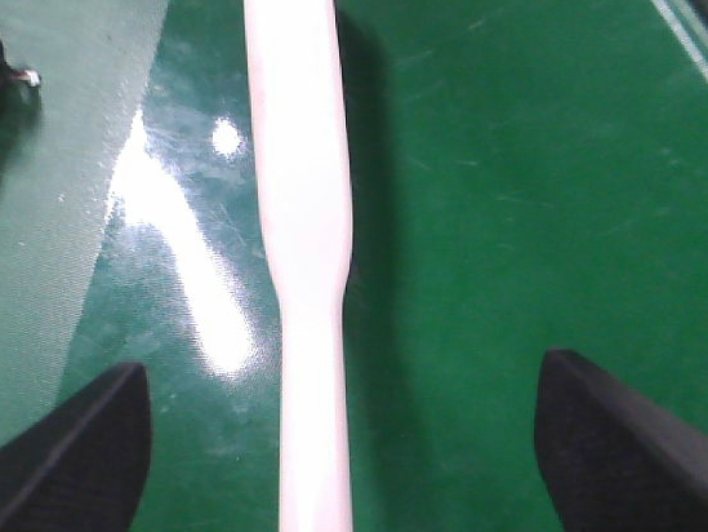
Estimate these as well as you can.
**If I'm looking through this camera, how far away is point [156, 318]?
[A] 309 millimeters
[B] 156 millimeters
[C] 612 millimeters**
[A] 309 millimeters

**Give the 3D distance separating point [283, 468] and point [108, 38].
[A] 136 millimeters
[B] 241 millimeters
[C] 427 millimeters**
[B] 241 millimeters

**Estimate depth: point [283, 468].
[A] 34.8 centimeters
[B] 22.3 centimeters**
[B] 22.3 centimeters

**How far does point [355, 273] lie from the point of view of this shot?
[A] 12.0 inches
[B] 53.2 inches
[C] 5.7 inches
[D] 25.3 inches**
[A] 12.0 inches

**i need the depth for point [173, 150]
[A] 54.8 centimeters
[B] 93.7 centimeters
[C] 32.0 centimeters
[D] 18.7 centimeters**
[C] 32.0 centimeters

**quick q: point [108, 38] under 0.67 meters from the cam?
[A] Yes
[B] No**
[A] Yes

